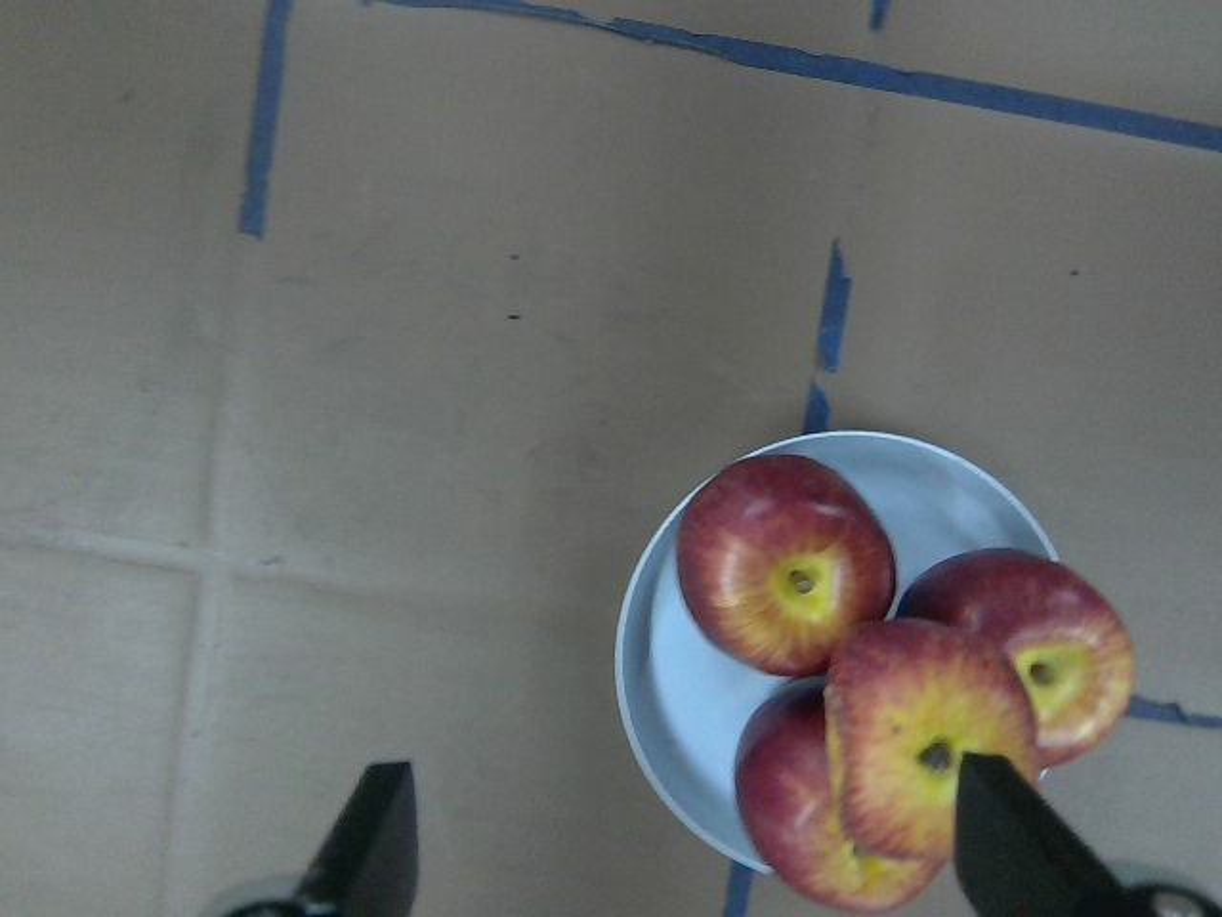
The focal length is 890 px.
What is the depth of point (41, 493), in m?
0.36
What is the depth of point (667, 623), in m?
0.36
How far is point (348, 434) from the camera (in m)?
0.36
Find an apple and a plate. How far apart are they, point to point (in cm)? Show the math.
Apple: at (783, 553), depth ≈ 29.1 cm
Plate: at (690, 698), depth ≈ 35.8 cm
Offset across the image ≈ 7.0 cm
Depth offset = 35.8 - 29.1 = 6.7 cm
Distance = sqrt(offset across the image^2 + depth offset^2) = sqrt(7.0^2 + 6.7^2) = 9.7 cm
